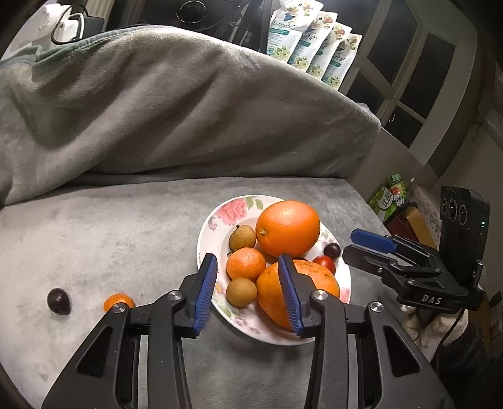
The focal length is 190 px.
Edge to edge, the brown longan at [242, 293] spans 2.5 cm.
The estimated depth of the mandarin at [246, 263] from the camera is 16.5 cm.
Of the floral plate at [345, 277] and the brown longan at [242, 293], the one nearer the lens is the brown longan.
